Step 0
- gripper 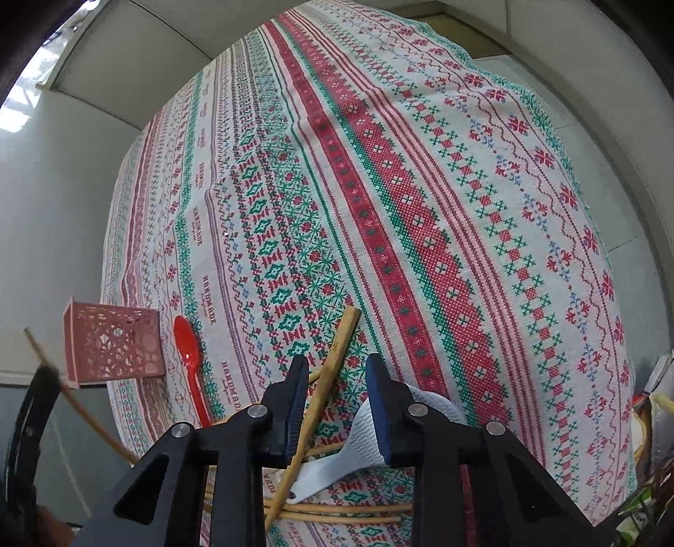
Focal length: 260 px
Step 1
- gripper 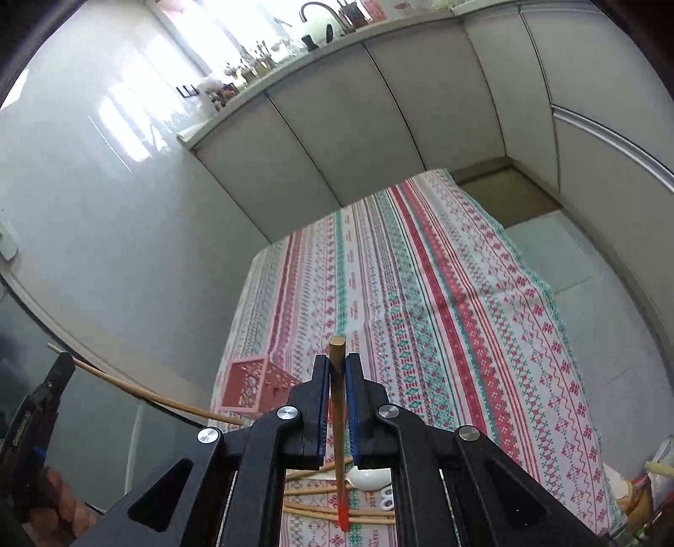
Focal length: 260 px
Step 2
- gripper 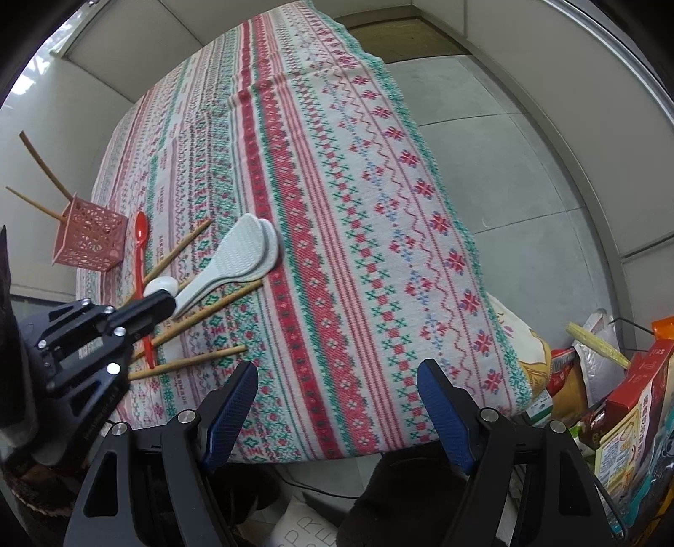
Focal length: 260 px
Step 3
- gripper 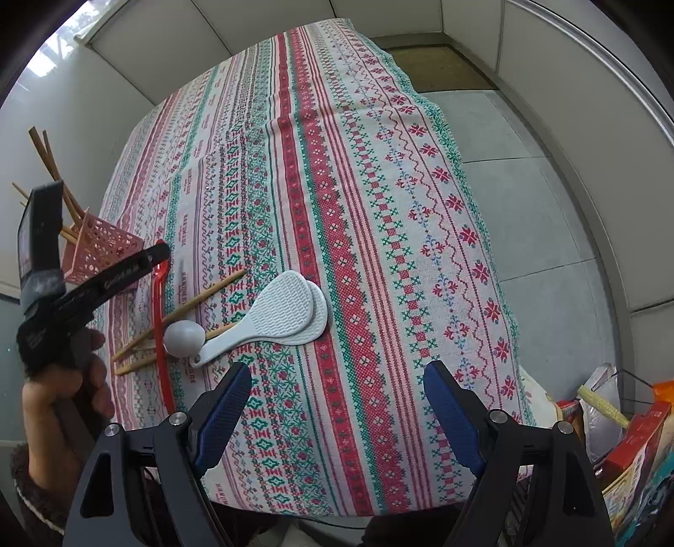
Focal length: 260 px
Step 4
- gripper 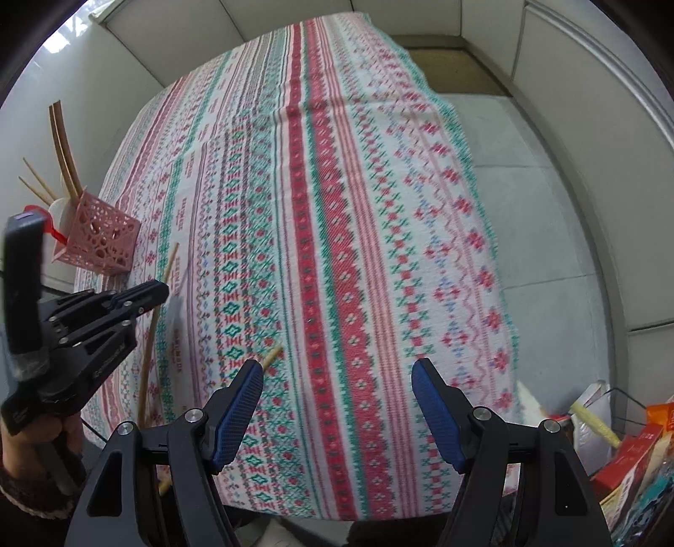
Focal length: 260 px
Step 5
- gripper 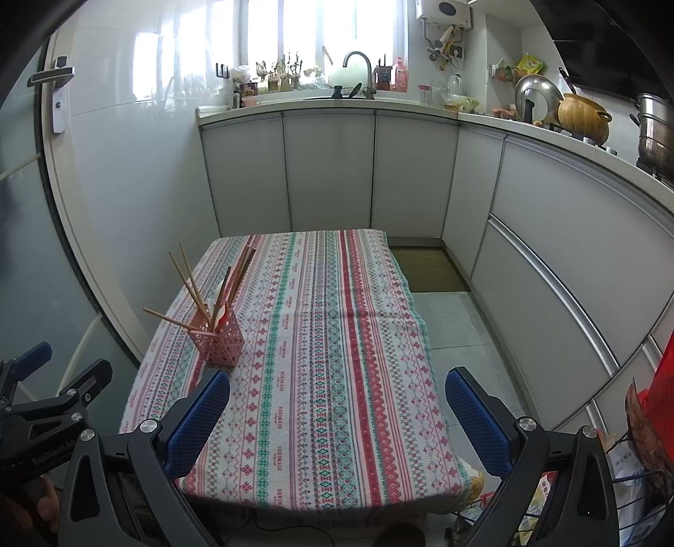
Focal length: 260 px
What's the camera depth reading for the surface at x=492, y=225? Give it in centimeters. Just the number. 83.6
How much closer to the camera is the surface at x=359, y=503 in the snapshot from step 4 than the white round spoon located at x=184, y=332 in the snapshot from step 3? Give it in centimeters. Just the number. 5.8
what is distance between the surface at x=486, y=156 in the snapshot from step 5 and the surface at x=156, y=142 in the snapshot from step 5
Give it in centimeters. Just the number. 123.4
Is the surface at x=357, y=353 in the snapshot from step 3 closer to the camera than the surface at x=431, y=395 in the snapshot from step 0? No.
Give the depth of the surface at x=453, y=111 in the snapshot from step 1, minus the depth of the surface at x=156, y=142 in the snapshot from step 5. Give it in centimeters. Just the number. 13.1
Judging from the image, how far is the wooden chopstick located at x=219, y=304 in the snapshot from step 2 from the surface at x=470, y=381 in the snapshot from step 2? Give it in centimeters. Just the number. 20.2
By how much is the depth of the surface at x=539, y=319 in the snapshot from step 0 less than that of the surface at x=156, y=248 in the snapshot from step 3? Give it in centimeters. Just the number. 9.4
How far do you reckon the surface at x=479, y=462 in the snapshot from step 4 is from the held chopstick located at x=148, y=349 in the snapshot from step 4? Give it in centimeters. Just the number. 27.9
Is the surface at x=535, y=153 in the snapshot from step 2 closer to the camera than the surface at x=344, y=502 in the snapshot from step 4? No.
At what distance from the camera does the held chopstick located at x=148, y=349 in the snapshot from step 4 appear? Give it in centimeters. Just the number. 20.9
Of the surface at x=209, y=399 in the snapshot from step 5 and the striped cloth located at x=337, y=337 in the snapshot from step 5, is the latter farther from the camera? Yes.
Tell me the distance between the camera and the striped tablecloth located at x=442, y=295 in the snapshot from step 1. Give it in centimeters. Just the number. 35.1
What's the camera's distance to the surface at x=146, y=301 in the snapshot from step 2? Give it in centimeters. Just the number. 14.1
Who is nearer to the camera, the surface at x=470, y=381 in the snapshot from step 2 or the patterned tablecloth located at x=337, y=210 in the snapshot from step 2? surface at x=470, y=381 in the snapshot from step 2
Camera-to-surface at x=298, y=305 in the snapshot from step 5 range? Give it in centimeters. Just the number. 59.7
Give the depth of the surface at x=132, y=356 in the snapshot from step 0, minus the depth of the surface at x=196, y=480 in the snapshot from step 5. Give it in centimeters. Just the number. -10.3
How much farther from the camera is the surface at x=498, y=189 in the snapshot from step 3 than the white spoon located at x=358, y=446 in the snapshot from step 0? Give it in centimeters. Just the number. 35.1
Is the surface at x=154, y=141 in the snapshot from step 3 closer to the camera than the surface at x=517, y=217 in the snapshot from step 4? Yes.
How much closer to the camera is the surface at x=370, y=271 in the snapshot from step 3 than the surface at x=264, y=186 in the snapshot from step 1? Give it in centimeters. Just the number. 83.5
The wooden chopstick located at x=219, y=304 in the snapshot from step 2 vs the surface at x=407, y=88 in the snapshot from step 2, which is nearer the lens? wooden chopstick located at x=219, y=304 in the snapshot from step 2
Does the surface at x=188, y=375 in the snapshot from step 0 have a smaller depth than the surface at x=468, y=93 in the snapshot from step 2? Yes.
